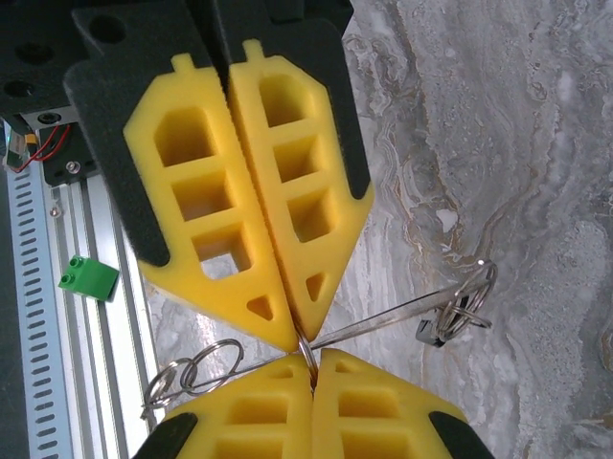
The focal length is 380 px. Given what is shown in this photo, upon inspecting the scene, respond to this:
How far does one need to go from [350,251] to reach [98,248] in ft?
1.19

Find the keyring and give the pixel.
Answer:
(305, 349)

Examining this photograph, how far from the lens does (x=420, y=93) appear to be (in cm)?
37.6

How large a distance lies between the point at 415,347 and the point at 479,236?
0.375 ft

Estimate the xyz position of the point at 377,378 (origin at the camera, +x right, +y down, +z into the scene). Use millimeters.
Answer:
(14, 30, 75)

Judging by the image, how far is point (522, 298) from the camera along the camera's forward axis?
0.32 meters

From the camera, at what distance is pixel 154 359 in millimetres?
339

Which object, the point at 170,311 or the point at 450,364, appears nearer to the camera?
the point at 450,364

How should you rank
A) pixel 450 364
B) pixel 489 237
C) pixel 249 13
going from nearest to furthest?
1. pixel 249 13
2. pixel 450 364
3. pixel 489 237

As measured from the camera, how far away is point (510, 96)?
0.36m

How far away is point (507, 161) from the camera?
0.35 metres

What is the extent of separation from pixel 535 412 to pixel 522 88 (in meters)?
0.29

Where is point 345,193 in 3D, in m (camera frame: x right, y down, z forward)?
(0.009, -0.008, 0.086)

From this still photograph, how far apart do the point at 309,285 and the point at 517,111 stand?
0.36m

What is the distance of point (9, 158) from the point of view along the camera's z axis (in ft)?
1.31

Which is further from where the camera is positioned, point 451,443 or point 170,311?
point 170,311

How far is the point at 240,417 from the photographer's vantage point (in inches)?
2.82

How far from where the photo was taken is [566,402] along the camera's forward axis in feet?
0.96
